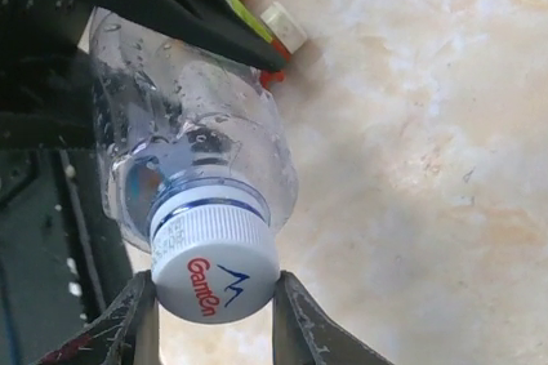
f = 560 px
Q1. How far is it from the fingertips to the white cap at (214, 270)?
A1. 0.018 metres

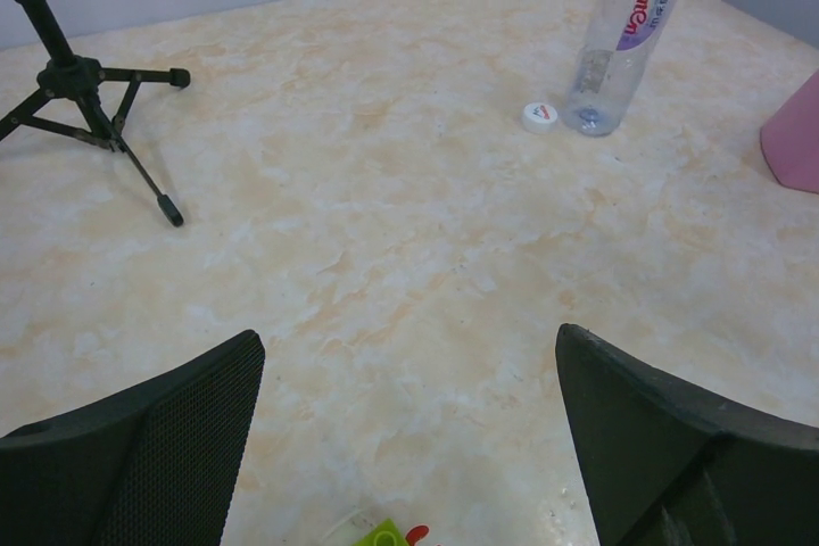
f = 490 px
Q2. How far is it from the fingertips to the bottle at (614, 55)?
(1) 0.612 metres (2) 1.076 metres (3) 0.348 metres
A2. (3) 0.348 metres

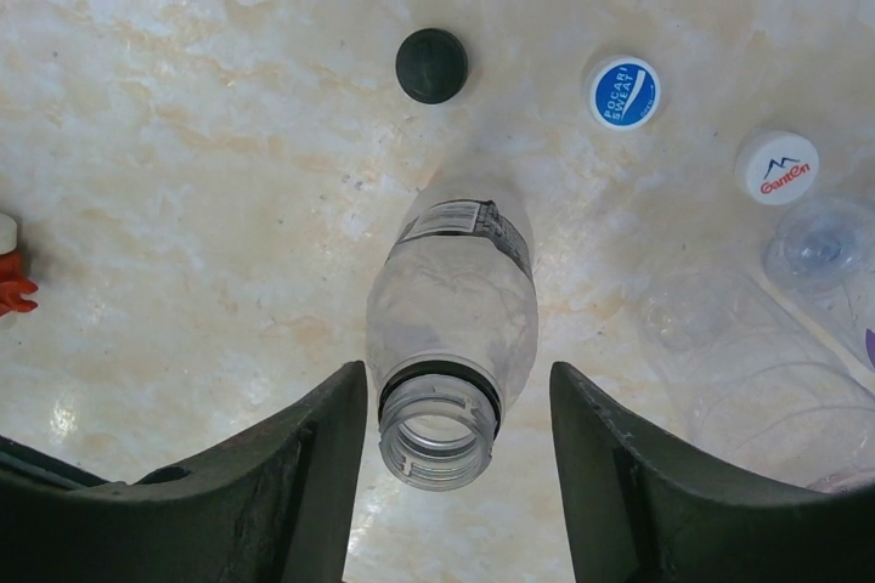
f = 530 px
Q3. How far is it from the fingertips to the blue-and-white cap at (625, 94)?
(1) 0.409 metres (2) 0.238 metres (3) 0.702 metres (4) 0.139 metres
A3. (4) 0.139 metres

